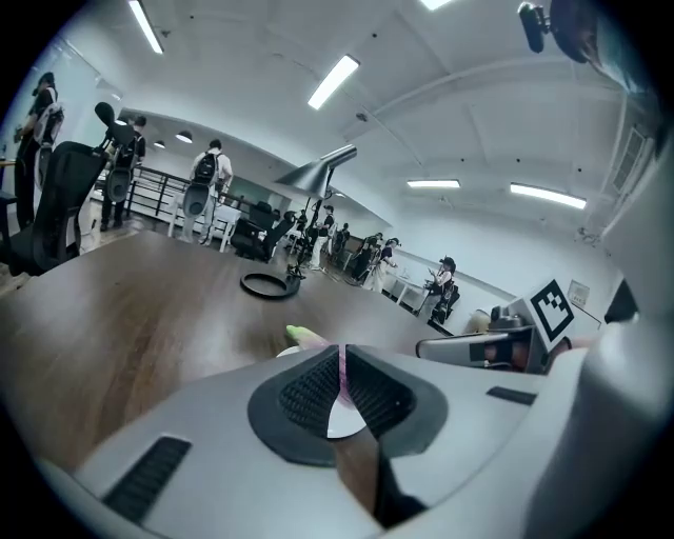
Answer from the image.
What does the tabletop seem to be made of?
The tabletop seems to be made of brown wood or a wood-look material.
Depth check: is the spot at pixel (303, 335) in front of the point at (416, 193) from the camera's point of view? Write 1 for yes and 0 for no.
1
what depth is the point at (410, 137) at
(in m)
2.49
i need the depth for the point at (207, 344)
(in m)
0.18
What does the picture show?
A fisheye view from a gripper over a brown table with a lamp on it, in a bright room where several people stand in the background.
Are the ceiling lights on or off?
The ceiling lights are on.
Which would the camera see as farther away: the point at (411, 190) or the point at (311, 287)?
point at (411, 190)
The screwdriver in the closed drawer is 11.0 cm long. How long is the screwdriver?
The screwdriver is 11.0 cm long.
